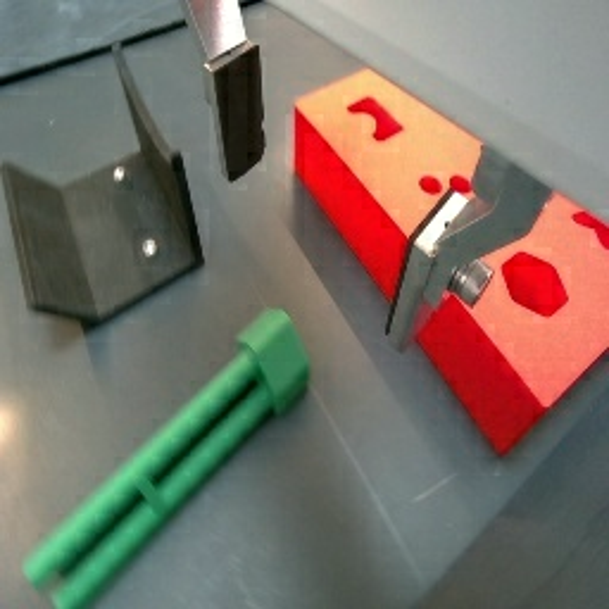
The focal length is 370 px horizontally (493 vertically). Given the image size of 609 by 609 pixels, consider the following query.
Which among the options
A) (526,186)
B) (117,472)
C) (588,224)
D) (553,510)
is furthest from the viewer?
(588,224)

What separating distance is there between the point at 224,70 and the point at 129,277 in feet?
0.53

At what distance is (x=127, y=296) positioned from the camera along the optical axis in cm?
25.5

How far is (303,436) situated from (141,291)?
0.443ft

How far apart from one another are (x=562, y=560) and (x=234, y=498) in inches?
6.07

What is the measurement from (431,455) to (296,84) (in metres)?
0.31

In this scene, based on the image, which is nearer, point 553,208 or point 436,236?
point 436,236

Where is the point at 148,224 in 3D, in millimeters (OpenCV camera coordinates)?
(-115, -46, 286)

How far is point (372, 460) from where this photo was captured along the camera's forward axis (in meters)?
0.21

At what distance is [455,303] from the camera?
0.20 m

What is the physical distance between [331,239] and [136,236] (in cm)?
14.9

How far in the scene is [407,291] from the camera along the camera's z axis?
0.12 metres

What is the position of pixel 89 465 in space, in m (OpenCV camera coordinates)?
(-0.118, 0.068, 0.209)

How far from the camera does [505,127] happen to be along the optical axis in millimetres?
65

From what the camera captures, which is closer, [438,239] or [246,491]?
[438,239]

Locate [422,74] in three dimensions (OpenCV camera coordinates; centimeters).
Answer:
(2.4, -3.3, 7.1)

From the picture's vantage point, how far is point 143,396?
0.749 ft

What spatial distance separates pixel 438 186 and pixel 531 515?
6.03 inches

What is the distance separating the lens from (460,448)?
214 mm

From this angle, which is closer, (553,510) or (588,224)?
(553,510)

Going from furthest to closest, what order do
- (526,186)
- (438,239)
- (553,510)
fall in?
1. (553,510)
2. (438,239)
3. (526,186)

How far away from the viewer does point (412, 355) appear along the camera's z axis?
0.24 metres

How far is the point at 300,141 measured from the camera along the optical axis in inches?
11.80
